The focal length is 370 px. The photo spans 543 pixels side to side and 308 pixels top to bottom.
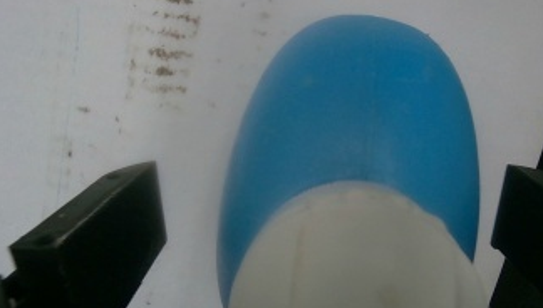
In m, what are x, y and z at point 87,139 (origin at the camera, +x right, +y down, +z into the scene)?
(-0.121, -0.009, 0.248)

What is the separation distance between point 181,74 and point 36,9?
4.10 inches

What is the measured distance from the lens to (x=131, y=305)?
0.256 m

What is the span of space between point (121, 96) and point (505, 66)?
0.783ft

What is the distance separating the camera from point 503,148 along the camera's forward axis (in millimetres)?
214

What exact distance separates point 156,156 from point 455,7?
0.676ft

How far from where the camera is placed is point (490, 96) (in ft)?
0.696

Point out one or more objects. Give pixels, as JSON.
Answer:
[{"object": "bottle", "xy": [356, 123]}]

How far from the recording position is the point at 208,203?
0.242m

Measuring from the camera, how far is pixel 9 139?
0.256 metres

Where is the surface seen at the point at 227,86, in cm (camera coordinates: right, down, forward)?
(-2.8, -4.3, 23.3)

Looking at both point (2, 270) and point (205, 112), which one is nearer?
point (205, 112)

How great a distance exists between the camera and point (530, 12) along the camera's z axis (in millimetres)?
205

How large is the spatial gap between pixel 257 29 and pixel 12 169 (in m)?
0.193

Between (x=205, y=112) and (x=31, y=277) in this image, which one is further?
(x=205, y=112)

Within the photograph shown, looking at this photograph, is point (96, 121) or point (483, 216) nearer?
point (483, 216)

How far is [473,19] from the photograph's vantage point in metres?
0.210

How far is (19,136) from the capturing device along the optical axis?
25.5cm
